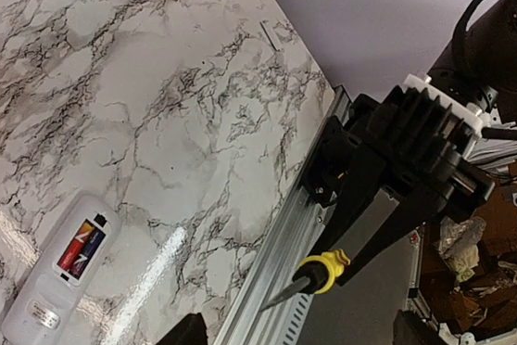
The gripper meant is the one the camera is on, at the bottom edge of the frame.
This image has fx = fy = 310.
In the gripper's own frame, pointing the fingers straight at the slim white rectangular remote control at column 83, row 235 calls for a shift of 0.17 metres left and 0.05 metres down.
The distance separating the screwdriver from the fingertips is 0.06 metres.
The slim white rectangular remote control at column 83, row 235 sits 0.20 metres from the gripper's fingertips.
